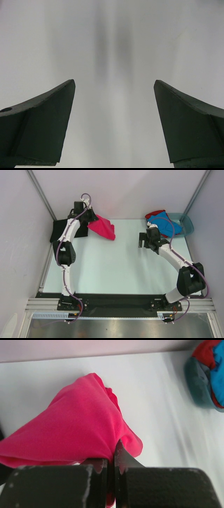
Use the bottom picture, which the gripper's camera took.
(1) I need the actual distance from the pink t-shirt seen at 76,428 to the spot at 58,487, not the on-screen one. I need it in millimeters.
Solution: They're about 74 millimeters apart.
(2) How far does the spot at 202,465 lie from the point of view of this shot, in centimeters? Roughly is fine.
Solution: The depth is 50 centimeters.
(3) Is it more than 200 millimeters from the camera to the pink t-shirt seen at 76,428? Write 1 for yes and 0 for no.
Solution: 0
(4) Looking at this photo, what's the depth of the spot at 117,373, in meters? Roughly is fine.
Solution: Approximately 0.37 meters.
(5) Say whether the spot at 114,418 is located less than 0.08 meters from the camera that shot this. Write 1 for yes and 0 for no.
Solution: 0
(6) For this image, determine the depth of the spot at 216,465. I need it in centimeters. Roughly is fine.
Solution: It's 54 centimeters away.
